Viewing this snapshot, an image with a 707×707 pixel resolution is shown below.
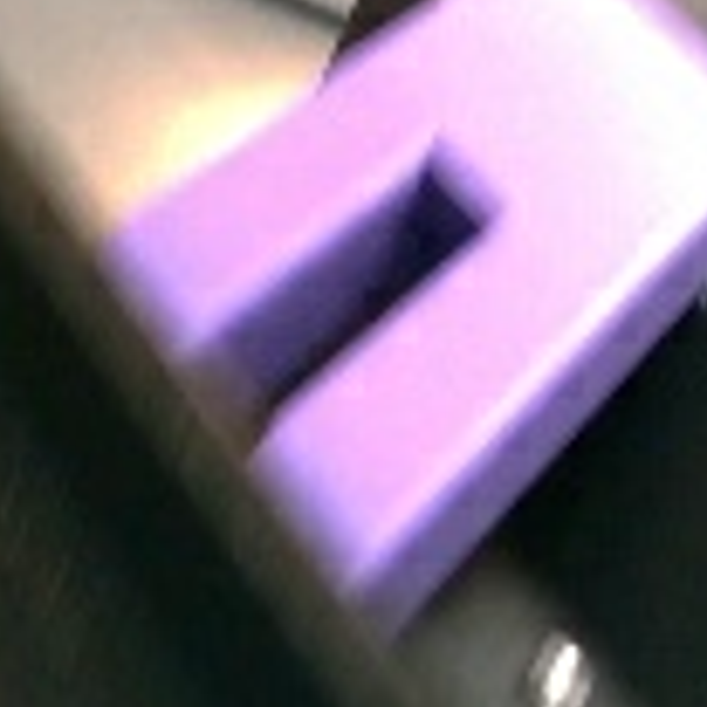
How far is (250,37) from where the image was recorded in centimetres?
37.0

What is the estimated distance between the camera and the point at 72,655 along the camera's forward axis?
0.440ft

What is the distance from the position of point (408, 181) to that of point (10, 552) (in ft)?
0.214

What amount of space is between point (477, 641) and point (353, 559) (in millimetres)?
54

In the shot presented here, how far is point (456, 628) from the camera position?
17.1cm

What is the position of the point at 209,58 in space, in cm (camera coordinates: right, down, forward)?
(-4.3, -6.8, 32.6)

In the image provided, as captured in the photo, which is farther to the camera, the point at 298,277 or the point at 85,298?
the point at 298,277

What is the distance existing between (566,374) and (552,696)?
42mm

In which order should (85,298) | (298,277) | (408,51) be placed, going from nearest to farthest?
(85,298) < (298,277) < (408,51)

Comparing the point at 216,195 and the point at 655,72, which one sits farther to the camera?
the point at 655,72

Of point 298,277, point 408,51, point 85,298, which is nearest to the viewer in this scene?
point 85,298

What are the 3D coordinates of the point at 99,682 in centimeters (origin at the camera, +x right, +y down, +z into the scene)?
(-3.0, 2.9, 13.3)

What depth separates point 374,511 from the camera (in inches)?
4.99

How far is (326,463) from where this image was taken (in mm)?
129

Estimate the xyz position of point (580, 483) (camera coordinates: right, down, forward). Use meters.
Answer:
(0.040, 0.017, 0.188)

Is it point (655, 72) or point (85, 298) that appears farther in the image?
point (655, 72)

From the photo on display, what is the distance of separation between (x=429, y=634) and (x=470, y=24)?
0.073 m

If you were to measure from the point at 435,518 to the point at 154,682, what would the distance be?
3.8 cm

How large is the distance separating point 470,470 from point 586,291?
0.028 m

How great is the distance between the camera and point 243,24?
0.374m

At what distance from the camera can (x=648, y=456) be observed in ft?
0.594

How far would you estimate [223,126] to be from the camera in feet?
0.954

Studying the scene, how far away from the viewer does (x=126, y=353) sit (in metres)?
0.112
